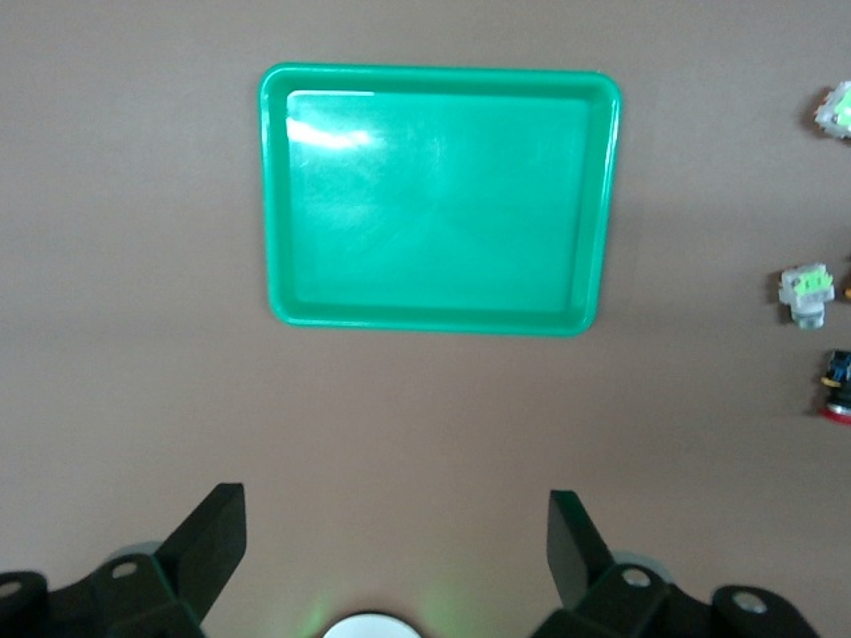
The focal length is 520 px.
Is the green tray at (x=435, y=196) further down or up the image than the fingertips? In the image, the green tray at (x=435, y=196) appears further up.
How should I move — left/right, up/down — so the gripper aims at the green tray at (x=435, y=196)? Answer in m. Slide 0.015 m to the right and 0.161 m up.
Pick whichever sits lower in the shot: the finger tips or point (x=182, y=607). Point (x=182, y=607) is lower in the shot.
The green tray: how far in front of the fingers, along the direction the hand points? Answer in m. About 0.373 m.
